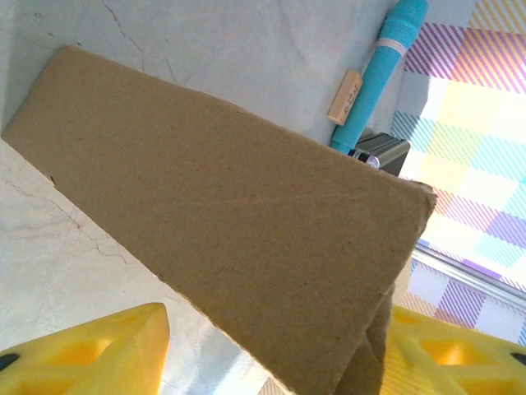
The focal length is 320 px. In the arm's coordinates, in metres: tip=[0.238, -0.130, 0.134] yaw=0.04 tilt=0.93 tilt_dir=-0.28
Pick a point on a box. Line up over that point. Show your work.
Box: pixel (231, 223)
Where the gripper would land: (53, 169)
Error right in the picture ≈ 0.005 m
Error up in the picture ≈ 0.027 m, ignoring height (the point only appears below the landing spot because of the viewpoint)
Picture right, in the arm's axes = (cos(yaw), sin(yaw)) = (cos(0.04), sin(0.04)) = (0.999, 0.040)
Picture up, in the arm's axes = (-sin(yaw), cos(yaw)) = (-0.040, 0.999)
Move = error right × picture right + error up × picture up = 0.005 × (0.999, 0.040) + 0.027 × (-0.040, 0.999) = (0.004, 0.027) m
Goal = tip + move = (0.238, -0.130) + (0.004, 0.027) = (0.242, -0.103) m
Distance to move = √(0.004² + 0.027²) = 0.027 m
Lined up to begin with (within 0.02 m)? 0.027 ≥ 0.02, so no
